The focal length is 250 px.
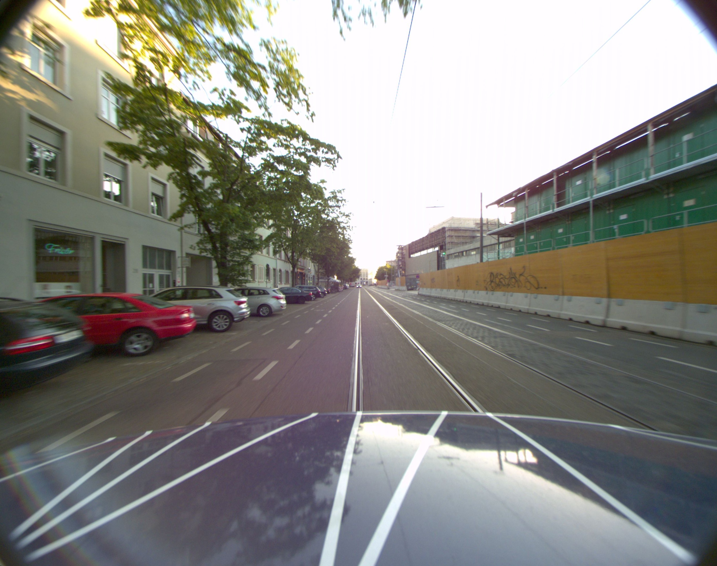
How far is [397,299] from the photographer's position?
81.5 feet

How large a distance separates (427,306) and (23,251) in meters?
18.4

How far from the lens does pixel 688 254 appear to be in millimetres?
6552

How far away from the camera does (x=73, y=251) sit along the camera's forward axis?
465 inches

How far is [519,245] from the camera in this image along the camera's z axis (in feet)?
68.9

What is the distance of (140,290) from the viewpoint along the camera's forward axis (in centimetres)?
1211

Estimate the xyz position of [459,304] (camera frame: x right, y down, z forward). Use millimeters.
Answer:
(7534, 1426, 19060)

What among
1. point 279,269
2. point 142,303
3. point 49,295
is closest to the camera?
point 142,303

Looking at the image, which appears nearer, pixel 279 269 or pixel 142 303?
pixel 142 303

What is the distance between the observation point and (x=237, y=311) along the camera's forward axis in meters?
8.78

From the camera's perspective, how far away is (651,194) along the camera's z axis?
39.9 ft

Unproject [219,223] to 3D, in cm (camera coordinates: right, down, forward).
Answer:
(-506, -223, 906)

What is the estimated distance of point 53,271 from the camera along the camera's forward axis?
38.9 ft

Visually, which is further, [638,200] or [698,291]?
[638,200]

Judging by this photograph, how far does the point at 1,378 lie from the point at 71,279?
1280cm

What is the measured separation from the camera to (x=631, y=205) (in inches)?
512

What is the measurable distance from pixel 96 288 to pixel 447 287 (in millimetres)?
24525

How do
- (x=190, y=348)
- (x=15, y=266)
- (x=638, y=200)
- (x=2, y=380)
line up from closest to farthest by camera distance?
(x=2, y=380)
(x=190, y=348)
(x=15, y=266)
(x=638, y=200)

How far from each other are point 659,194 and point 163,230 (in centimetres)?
2476

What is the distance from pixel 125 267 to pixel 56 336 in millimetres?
10009

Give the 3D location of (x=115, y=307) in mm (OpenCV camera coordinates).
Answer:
(-5417, 471, 5579)

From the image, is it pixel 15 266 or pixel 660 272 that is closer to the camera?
pixel 660 272

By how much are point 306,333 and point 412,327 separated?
3849 mm
